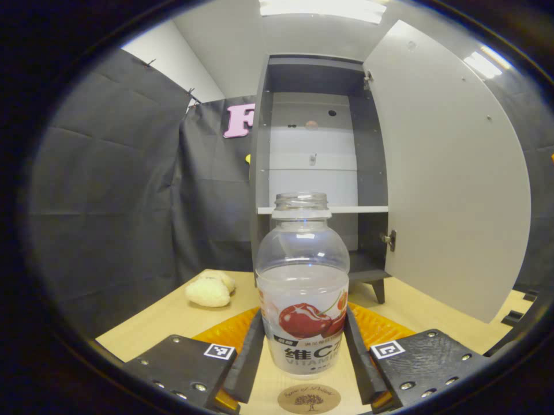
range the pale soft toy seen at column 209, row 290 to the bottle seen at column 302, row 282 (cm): 47.7
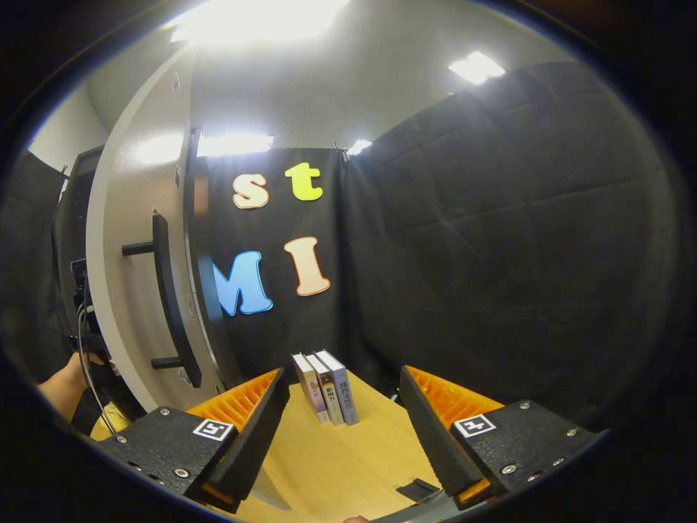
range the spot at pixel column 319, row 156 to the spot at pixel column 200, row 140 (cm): 80.6
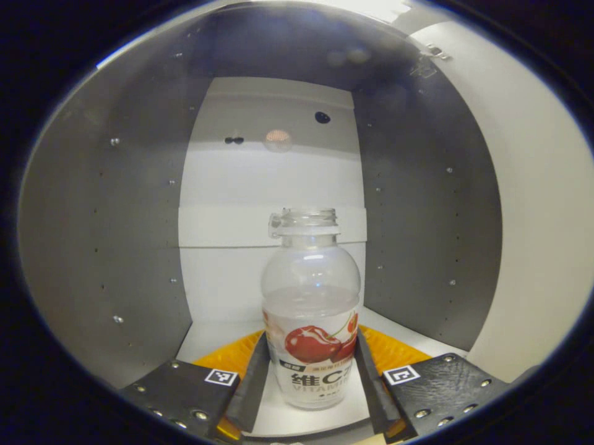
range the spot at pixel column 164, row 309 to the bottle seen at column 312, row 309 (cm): 21.2
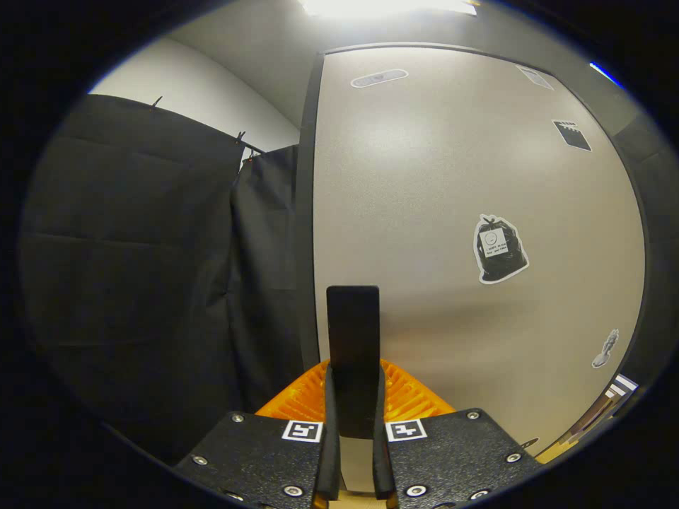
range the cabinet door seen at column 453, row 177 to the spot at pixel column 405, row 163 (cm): 3.6
